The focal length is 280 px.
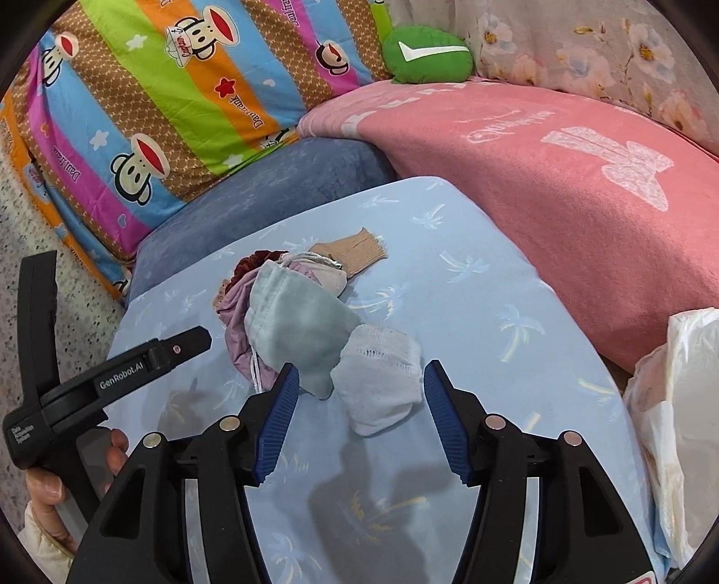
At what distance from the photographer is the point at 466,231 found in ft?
0.92

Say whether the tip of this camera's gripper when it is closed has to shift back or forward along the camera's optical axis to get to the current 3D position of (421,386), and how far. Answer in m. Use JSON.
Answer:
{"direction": "forward", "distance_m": 0.057}

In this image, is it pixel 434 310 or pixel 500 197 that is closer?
pixel 434 310

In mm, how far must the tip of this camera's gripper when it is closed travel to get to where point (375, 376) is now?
30

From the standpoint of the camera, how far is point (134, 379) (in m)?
0.10

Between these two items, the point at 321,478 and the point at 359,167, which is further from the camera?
the point at 359,167

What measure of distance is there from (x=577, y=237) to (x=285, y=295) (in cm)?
34.2

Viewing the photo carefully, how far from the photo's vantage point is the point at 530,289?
0.695ft

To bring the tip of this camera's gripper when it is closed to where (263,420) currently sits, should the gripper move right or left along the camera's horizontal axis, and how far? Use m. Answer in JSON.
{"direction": "left", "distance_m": 0.032}

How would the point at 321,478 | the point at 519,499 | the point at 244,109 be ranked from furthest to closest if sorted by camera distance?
the point at 244,109 → the point at 321,478 → the point at 519,499

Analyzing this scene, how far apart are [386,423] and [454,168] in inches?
16.01

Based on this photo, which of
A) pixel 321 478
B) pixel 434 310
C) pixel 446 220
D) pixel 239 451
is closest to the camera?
pixel 239 451

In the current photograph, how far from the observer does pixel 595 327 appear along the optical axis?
0.933 ft

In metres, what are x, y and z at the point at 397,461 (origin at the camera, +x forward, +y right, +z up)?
(0.159, 0.023, -0.103)

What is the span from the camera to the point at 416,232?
30.2 cm

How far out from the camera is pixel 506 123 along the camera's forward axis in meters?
0.36

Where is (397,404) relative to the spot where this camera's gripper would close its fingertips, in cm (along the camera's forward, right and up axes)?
(2.8, 2.1, -2.4)

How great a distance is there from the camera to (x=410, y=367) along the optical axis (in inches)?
6.64

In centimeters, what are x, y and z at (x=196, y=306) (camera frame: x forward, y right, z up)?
(34.1, -23.2, -0.6)

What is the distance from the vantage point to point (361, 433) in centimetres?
16.9

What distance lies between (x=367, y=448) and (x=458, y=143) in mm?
427

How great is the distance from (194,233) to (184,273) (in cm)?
16.0

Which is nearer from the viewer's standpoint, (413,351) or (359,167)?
(413,351)

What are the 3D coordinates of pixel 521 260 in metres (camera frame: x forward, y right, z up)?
(0.234, 0.154, 0.040)

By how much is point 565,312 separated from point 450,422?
181 mm

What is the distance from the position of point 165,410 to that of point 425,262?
0.33m

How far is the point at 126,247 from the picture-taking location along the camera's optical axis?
0.66 m
